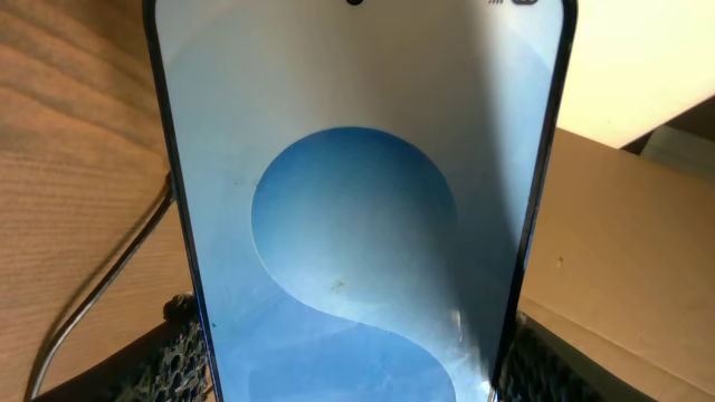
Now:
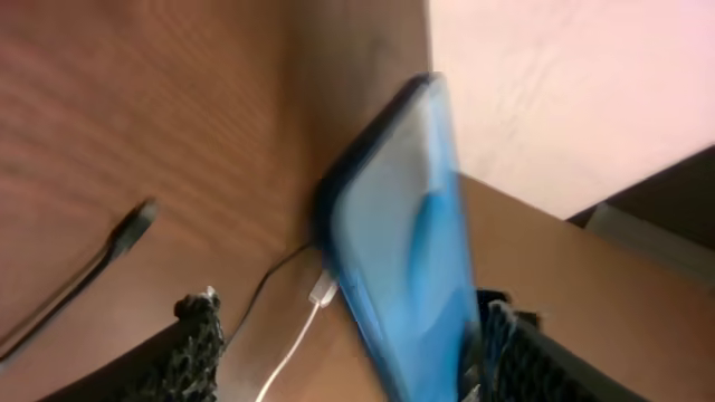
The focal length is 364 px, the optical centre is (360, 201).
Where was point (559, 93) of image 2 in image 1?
out of view
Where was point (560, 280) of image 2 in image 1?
[614, 211]
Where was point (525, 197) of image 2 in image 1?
[574, 125]
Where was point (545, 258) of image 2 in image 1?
[597, 189]
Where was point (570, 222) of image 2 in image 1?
[627, 151]
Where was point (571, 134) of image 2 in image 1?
[635, 44]
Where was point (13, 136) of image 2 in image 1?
[61, 71]
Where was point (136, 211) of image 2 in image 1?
hidden
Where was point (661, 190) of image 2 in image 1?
out of view
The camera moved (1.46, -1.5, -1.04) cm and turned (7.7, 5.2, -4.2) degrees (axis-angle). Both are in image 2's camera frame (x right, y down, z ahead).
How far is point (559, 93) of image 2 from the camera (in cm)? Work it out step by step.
In image 1: out of view, so can't triangulate
Depth ≈ 47.1 cm
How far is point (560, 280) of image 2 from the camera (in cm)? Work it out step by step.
In image 1: (614, 211)
Lens distortion: small
Corrected for the turn = (614, 211) rotated by (-7.7, -5.2, 4.2) degrees = (568, 275)
Parallax in x = 568 − 560 = 8 px, too small to triangulate
Depth ≈ 86.3 cm
